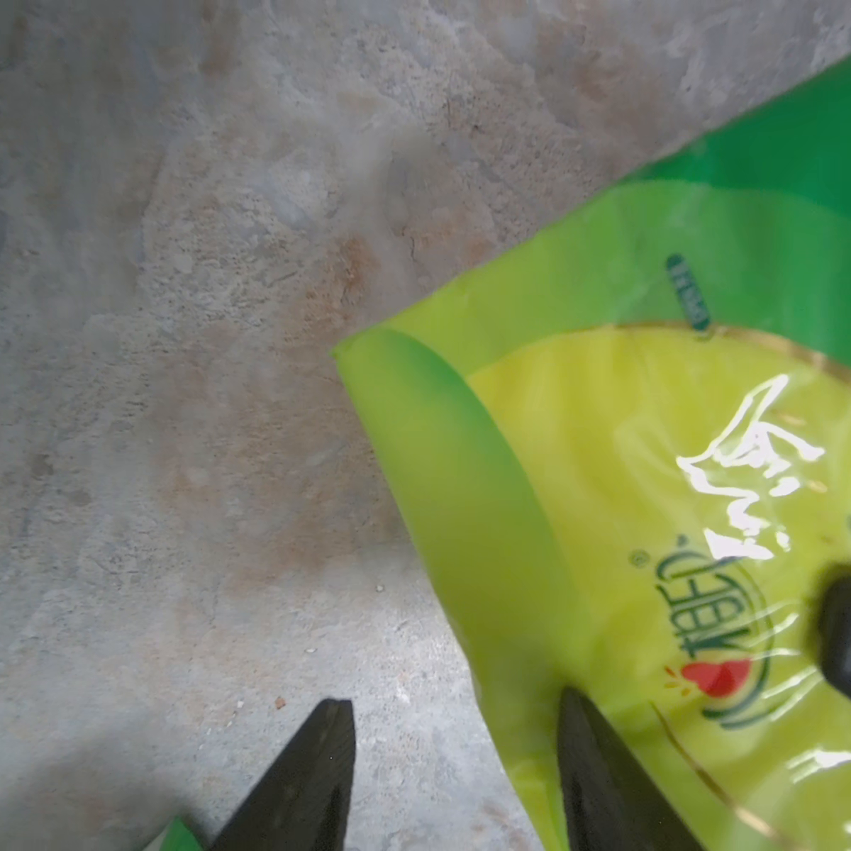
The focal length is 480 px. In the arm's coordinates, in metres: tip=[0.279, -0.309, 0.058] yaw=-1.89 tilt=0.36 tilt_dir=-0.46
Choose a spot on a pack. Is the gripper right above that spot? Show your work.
Pack: pixel (643, 479)
Going straight down, the gripper lands at: (460, 705)
Error right in the picture ≈ 0.032 m
Error up in the picture ≈ 0.045 m
Picture right, in the arm's axes = (cos(yaw), sin(yaw)) = (cos(-1.89), sin(-1.89)) = (-0.314, -0.949)
Picture up, in the arm's axes = (-sin(yaw), cos(yaw)) = (0.949, -0.314)
Move = error right × picture right + error up × picture up = 0.032 × (-0.314, -0.949) + 0.045 × (0.949, -0.314) = (0.033, -0.044) m
Target = tip + move = (0.279, -0.309) + (0.033, -0.044) = (0.312, -0.353) m
Distance to move = √(0.033² + (-0.044)²) = 0.055 m
Lined up (within 0.02 m)? 0.055 ≥ 0.02, so no
